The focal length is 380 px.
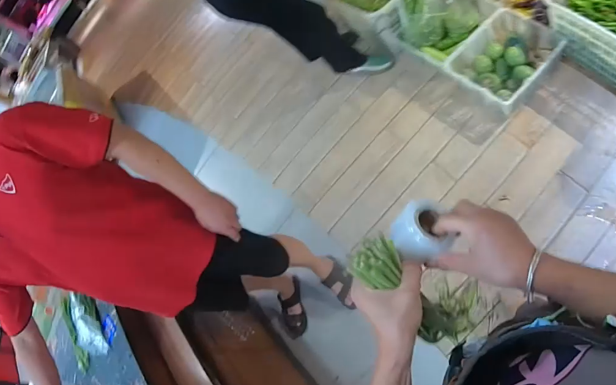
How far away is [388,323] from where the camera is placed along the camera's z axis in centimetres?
35.4

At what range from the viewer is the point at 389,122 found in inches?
70.12

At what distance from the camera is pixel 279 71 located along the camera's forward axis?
237.5 cm

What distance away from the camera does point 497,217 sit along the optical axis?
1.219 feet

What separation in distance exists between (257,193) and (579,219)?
160.2 centimetres

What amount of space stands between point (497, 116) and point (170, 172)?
4.606ft

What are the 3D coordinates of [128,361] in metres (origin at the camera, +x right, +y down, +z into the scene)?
(-0.581, 0.496, 0.998)

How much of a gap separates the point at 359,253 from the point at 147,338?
114.2 cm

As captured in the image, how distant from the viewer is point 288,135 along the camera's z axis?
6.982ft

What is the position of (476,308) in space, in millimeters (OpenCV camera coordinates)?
(299, 204, 602)

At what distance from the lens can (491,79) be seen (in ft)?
4.91

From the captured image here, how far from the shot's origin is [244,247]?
1187 millimetres

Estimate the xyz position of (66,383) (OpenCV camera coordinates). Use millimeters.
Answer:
(-1085, 750, 1223)

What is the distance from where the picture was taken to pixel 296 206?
73.35 inches

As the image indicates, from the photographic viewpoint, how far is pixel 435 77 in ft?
5.72

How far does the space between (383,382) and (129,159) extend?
24.06 inches
